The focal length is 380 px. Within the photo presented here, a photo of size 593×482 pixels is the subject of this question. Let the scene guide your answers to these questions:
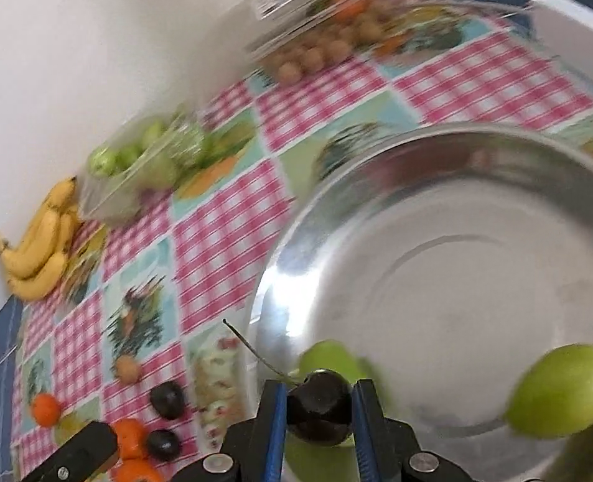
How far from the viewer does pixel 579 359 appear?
0.118 metres

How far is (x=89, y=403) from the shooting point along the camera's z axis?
31.7cm

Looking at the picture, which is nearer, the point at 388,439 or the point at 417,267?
the point at 388,439

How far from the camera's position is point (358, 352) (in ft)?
0.675

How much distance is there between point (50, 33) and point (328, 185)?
0.415 metres

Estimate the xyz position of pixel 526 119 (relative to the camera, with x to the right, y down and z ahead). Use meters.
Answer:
(0.156, -0.090, 0.220)

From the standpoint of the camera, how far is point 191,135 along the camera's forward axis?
0.362 metres

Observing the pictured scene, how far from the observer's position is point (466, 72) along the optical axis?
26.6 centimetres

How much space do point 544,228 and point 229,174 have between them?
26.6cm

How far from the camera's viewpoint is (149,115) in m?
0.448

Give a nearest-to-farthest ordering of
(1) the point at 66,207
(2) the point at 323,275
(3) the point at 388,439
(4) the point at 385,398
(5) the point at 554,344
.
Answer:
(3) the point at 388,439 < (5) the point at 554,344 < (4) the point at 385,398 < (2) the point at 323,275 < (1) the point at 66,207

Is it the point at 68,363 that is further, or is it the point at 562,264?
the point at 68,363

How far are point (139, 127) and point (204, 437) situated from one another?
0.383 m

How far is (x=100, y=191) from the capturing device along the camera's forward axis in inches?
16.30

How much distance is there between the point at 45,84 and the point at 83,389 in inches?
15.03

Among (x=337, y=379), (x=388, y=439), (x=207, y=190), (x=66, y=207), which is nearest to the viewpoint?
(x=388, y=439)

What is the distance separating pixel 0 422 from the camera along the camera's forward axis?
441mm

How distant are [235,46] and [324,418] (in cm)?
44.9

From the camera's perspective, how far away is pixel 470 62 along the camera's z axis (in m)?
0.269

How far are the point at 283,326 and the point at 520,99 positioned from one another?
0.231 m

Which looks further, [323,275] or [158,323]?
[158,323]

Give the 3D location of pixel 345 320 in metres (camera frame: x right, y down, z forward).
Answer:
(0.028, 0.047, 0.219)

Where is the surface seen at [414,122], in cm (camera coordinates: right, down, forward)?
(8.7, -9.1, 26.8)
